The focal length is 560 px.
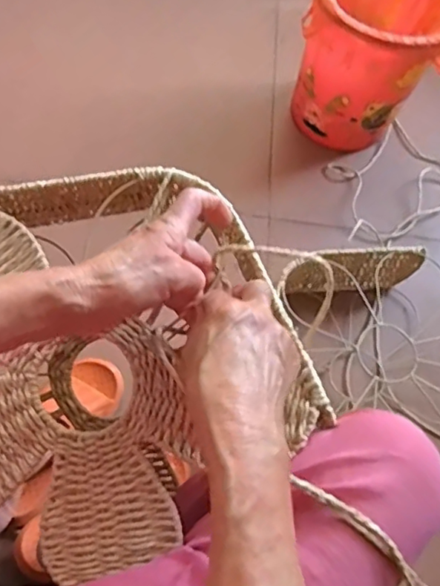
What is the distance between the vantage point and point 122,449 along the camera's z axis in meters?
0.440

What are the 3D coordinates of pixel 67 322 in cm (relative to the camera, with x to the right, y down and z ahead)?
(-9.7, 1.9, 34.9)

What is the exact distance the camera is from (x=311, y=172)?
1065 mm

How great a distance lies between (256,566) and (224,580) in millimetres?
19

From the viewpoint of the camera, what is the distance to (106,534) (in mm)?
437

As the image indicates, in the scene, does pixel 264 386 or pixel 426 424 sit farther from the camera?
pixel 426 424

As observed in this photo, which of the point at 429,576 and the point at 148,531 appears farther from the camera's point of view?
the point at 429,576

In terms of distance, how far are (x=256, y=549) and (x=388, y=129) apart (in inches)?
37.75

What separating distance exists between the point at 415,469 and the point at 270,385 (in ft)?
0.406

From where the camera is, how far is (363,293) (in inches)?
37.54

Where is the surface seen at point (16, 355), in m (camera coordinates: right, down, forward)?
(-0.165, 0.051, 0.444)

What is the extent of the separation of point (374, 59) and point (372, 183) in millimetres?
226

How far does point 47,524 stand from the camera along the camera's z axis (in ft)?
1.433

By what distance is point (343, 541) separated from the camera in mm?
366

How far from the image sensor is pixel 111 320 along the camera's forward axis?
36.3 cm

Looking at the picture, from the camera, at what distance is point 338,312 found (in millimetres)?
938

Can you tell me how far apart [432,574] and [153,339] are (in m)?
0.592

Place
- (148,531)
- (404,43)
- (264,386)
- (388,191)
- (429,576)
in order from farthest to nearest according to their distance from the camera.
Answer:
(388,191) > (404,43) > (429,576) > (148,531) > (264,386)

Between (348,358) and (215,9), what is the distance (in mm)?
823

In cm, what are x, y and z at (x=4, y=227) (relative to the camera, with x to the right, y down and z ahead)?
(-17.9, -5.4, 46.0)

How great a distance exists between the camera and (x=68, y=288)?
13.48 inches

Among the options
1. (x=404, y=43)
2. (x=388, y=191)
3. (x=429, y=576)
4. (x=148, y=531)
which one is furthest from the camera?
(x=388, y=191)
